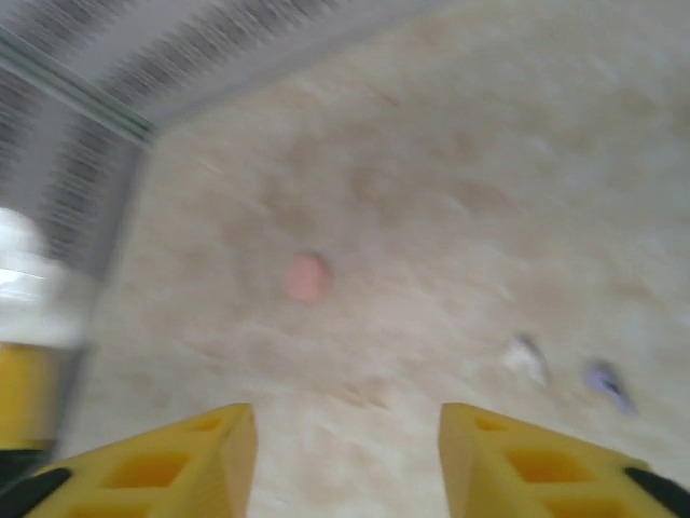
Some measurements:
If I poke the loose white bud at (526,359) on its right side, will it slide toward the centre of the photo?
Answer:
yes
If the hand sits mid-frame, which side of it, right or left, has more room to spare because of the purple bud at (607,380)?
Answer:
left
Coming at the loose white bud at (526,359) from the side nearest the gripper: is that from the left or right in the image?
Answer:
left
